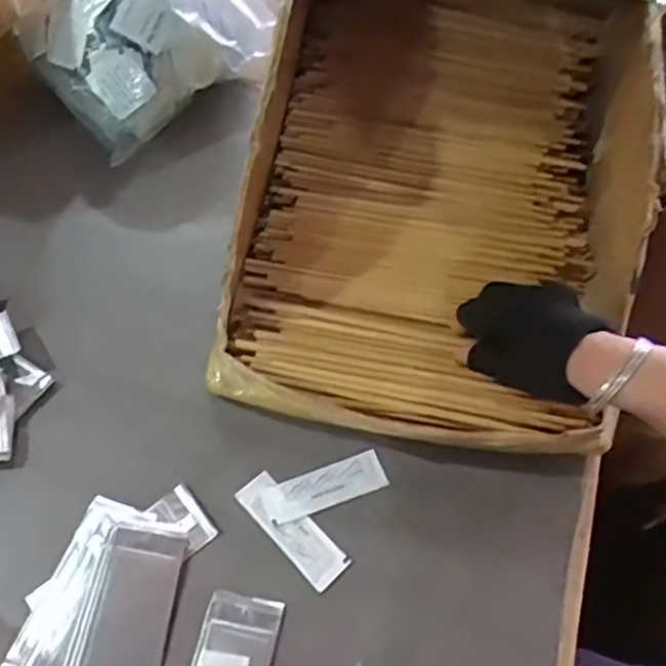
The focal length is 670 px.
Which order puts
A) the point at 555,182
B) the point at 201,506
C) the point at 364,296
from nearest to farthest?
the point at 201,506
the point at 364,296
the point at 555,182

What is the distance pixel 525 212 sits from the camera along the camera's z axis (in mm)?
596

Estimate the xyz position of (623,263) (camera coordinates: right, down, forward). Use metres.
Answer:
(0.236, -0.056, 0.541)

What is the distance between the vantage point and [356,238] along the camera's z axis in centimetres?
58.7

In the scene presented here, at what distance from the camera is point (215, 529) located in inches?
18.89

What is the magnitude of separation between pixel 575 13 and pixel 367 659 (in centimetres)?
60.5

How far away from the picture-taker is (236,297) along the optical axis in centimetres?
56.8

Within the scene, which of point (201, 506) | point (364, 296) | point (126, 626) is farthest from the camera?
point (364, 296)

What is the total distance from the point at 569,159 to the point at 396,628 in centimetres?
46.1

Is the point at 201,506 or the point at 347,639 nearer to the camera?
the point at 347,639

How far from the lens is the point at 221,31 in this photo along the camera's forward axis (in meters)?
0.728

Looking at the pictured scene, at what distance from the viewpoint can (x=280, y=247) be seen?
593 millimetres

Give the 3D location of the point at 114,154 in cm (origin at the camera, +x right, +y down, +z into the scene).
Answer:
(-22.2, -18.1, 67.7)

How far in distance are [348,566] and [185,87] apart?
0.506m

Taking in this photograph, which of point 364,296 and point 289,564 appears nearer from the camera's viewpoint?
point 289,564

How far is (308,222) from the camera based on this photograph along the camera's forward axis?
1.950 ft

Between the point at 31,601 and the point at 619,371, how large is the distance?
1.368ft

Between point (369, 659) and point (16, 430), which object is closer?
point (369, 659)

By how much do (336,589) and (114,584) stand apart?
0.489 feet

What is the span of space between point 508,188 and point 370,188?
4.89 inches

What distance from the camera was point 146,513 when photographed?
0.482 m

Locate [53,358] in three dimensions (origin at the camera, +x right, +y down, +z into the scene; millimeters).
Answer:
(-233, 21, 557)

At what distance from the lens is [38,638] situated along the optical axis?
43.2 cm
